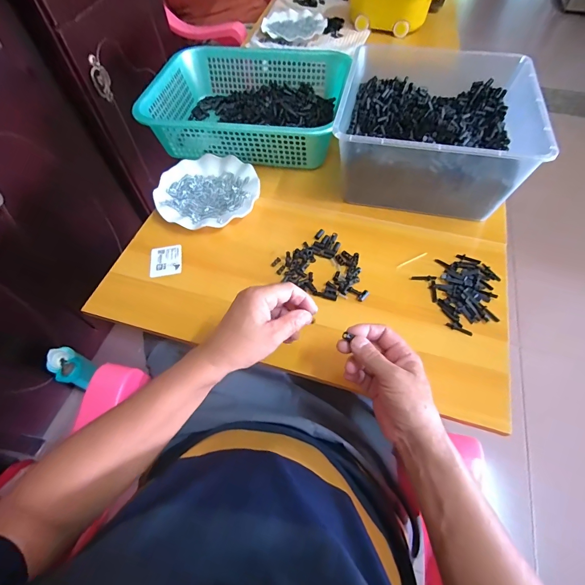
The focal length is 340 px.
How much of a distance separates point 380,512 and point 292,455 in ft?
0.403

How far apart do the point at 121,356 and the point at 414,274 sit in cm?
91.5

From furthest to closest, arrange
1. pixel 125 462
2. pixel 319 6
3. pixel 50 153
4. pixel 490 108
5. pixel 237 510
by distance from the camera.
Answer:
1. pixel 319 6
2. pixel 50 153
3. pixel 490 108
4. pixel 125 462
5. pixel 237 510

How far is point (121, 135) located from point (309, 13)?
2.170ft

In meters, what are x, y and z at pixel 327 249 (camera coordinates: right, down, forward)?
(0.057, -0.068, 0.540)

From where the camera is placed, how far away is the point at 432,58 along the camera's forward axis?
2.044 ft

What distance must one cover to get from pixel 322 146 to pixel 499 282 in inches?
14.61

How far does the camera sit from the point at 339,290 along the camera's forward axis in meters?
0.501

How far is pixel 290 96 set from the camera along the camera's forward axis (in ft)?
2.380

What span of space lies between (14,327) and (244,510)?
0.786 m

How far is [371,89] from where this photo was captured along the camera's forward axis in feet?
2.061

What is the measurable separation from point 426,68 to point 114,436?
76.4 centimetres

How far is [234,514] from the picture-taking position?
0.936 feet

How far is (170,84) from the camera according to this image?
0.697 metres

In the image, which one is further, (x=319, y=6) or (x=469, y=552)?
(x=319, y=6)

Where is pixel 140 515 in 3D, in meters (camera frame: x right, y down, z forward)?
(-0.130, 0.191, 0.288)

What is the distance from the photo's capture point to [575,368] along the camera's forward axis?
1.587 metres

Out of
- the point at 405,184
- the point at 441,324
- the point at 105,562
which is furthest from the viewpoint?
the point at 405,184

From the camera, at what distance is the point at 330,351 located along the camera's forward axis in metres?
0.459

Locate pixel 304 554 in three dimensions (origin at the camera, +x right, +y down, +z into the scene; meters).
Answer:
(0.009, 0.200, 0.257)

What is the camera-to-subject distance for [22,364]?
2.691 feet

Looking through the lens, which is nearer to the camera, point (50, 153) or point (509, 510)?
point (50, 153)

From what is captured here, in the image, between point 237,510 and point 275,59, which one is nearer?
point 237,510
